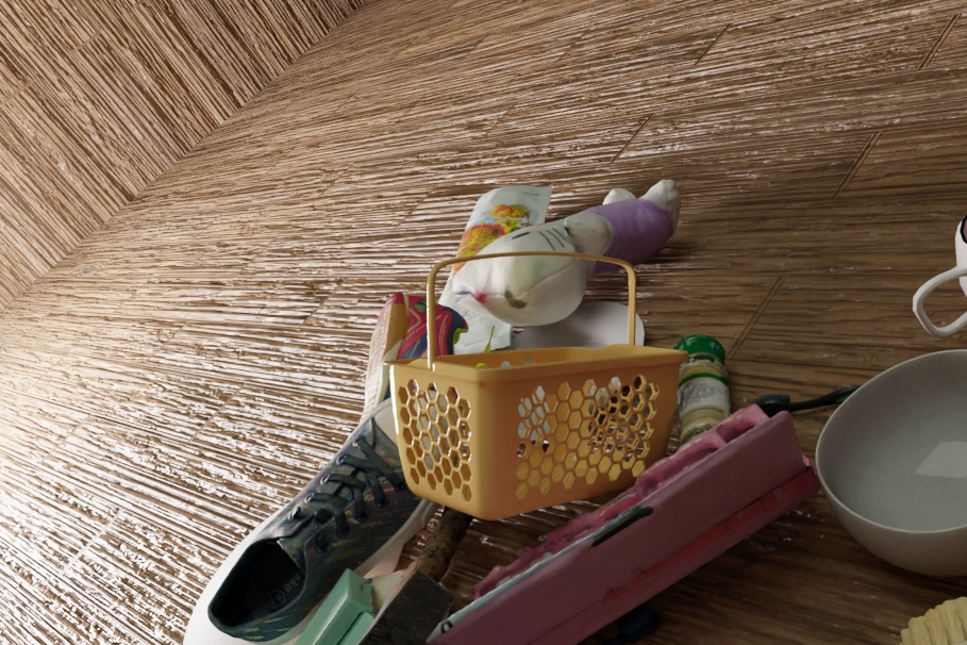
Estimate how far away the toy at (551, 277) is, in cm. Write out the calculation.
Endpoints: (449, 293), (680, 200)
Actual size ~ 22.9 cm
Apparent size = sqrt((680 - 449)**2 + (293 - 200)**2) = 249 px
Focal length ~ 980 px
Depth = focal length * actual size / apparent size = 980 * 22.9 / 249 = 90.1 cm
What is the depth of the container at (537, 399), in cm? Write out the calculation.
Endpoints: (389, 383), (678, 383)
Actual size ~ 19.9 cm
Apparent size = 678 - 389 = 289 px
Depth = focal length * actual size / apparent size = 980 * 19.9 / 289 = 67.5 cm
